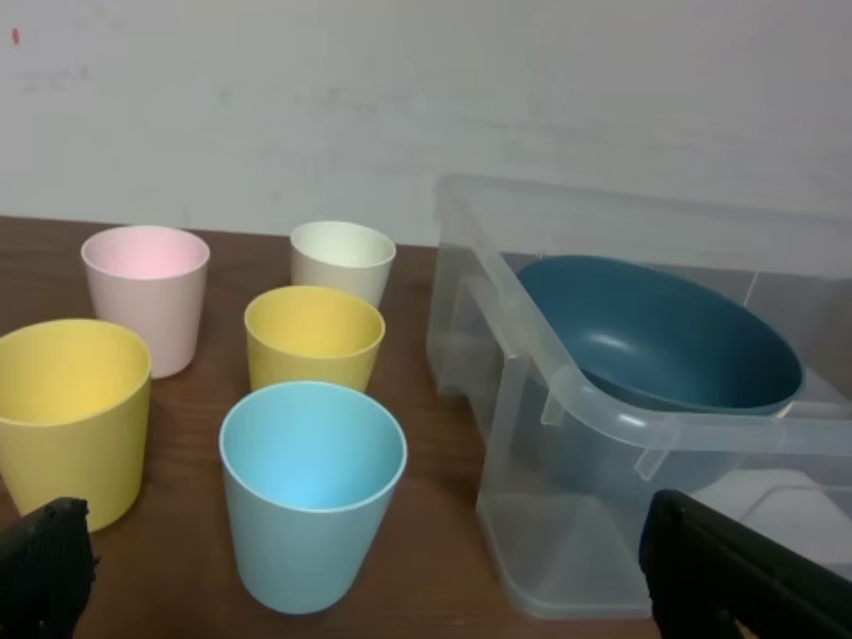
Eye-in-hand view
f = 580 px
How far away along the pointing direction is the blue cup seen at (313, 442) from the gripper fingertips? (in millimeters) A rough figure will do.
=> 151 mm
Left/right offset of the blue cup seen at (313, 442) with respect to the end effector? (in millimeters) A rough figure will do.
=> 20 mm to the left
Let me know the depth of the ribbed yellow cup seen at (57, 380). (in millimeters) A rough figure will do.
=> 292 mm
How much lateral travel brings the tool tip in line with the ribbed yellow cup seen at (57, 380)? (in millimeters) A rough figure will do.
=> 151 mm to the left
